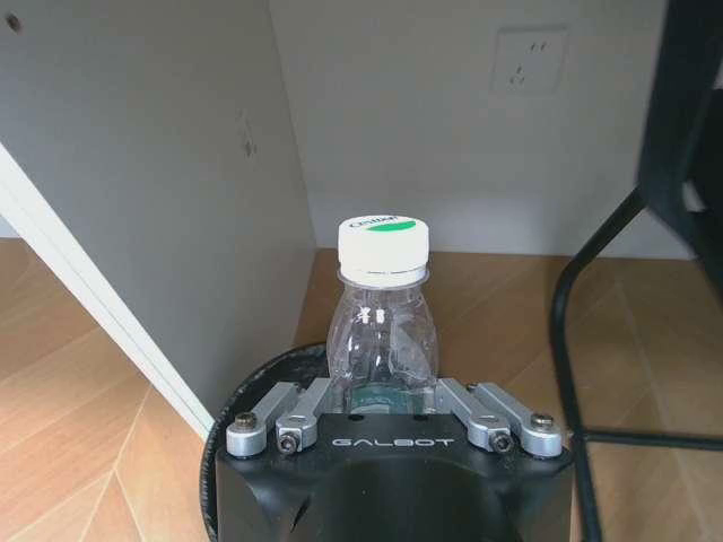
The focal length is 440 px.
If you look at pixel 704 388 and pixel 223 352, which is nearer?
pixel 223 352

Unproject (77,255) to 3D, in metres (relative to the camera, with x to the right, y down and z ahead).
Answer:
(-0.189, -0.012, 0.296)

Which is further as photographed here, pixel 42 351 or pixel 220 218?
pixel 42 351

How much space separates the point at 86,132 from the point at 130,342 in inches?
6.98

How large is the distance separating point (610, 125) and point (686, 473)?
20.78 inches

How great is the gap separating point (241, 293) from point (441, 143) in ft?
1.399

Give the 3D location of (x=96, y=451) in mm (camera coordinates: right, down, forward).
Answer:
(-415, 283, 699)

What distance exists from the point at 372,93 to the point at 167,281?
465mm

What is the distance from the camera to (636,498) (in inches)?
23.96

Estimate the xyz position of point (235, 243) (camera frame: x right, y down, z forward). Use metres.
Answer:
(-0.148, -0.037, 0.539)

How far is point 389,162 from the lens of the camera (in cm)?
79.2

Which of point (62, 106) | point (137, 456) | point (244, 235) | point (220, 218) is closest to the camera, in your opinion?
point (62, 106)

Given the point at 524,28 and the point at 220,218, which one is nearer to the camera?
the point at 220,218

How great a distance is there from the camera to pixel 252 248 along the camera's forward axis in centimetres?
59.6

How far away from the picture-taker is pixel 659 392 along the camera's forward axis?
70.9cm

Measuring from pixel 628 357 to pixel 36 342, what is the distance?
1.087 metres

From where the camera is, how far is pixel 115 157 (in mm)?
319

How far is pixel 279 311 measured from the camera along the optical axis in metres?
0.722

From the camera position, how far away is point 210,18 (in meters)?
0.453

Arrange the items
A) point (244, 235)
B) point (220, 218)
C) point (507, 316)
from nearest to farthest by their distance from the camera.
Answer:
point (220, 218), point (244, 235), point (507, 316)

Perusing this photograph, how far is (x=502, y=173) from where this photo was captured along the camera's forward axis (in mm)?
784

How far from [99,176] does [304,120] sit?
1.613ft

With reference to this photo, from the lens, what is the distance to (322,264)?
0.935 m
